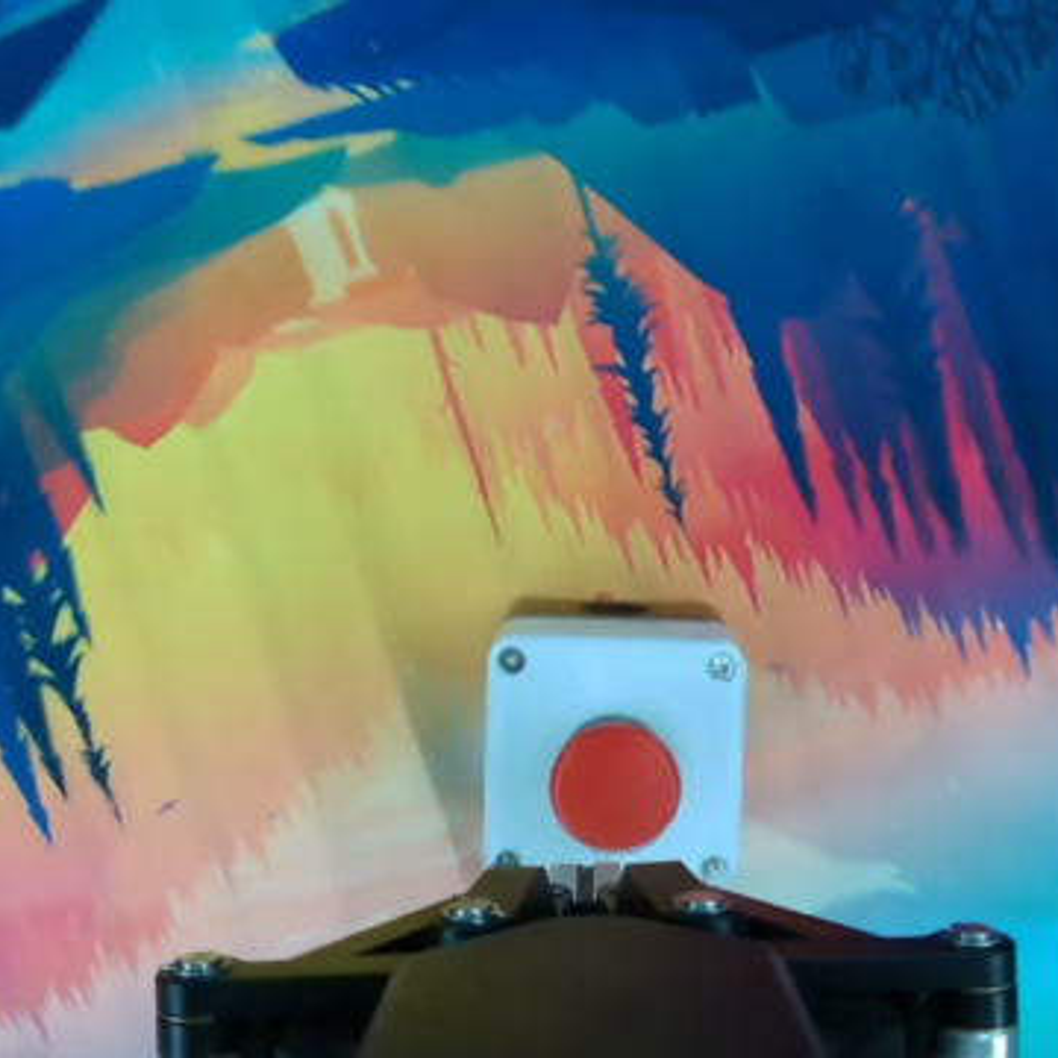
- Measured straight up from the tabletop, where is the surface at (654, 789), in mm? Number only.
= 89
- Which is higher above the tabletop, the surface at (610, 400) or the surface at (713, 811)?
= surface at (713, 811)
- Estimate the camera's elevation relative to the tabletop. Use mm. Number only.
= 422
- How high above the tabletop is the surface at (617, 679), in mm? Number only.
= 66
